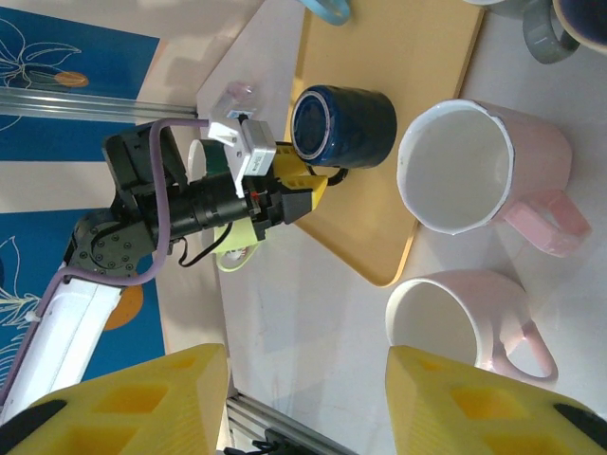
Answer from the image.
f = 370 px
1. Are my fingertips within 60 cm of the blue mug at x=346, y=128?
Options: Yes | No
Yes
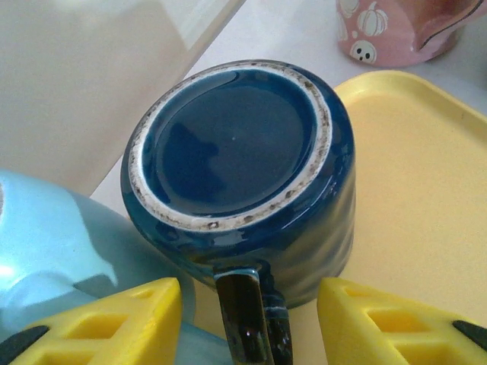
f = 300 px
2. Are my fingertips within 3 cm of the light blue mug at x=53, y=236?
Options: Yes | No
No
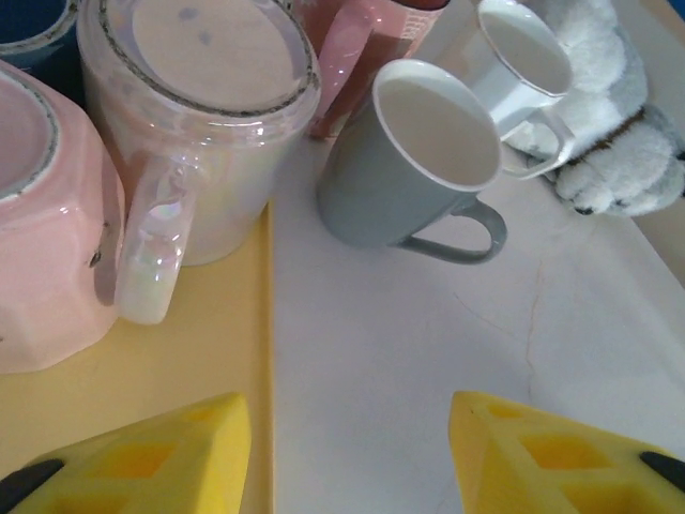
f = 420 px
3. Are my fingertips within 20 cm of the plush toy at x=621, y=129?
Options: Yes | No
No
